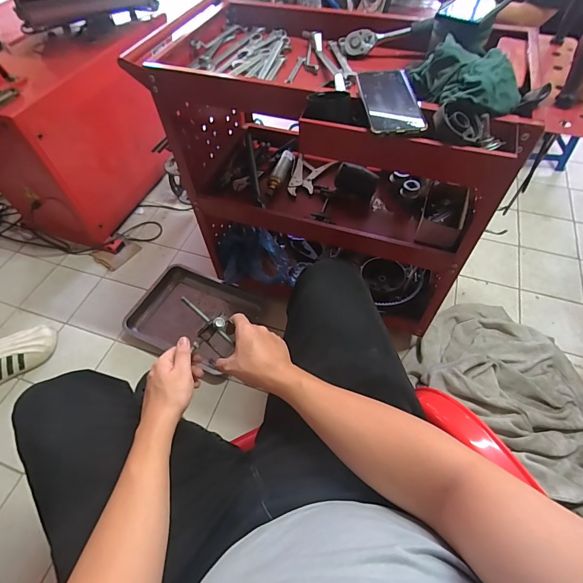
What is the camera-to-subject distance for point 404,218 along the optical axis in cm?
89.5

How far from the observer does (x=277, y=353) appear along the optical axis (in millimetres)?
455

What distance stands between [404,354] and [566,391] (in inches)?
16.46

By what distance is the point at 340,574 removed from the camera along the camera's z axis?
10.15 inches

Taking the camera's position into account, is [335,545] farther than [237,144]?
No

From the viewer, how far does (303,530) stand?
0.308m

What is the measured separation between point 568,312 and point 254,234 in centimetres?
98.0

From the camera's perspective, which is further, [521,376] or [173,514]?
[521,376]

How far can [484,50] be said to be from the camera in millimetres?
594

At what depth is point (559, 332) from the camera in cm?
101.5

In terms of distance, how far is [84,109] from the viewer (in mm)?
1054

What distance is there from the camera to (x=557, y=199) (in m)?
1.240

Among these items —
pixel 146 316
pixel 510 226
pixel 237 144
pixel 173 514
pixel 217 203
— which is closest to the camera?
pixel 173 514

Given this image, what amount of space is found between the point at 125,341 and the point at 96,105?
0.745m

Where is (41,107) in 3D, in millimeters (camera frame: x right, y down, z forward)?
(-670, -493, 928)

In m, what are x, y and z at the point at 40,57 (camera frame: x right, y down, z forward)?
(-0.818, -0.762, 1.127)

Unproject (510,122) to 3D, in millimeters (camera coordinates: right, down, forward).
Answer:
(299, -229, 471)

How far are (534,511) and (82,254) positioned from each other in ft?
4.601

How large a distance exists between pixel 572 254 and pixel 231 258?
1.098m

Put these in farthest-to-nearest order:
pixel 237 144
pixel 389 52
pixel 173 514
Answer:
1. pixel 237 144
2. pixel 389 52
3. pixel 173 514

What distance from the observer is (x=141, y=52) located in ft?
2.069

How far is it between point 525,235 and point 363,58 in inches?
34.92

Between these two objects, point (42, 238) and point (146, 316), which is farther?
point (42, 238)
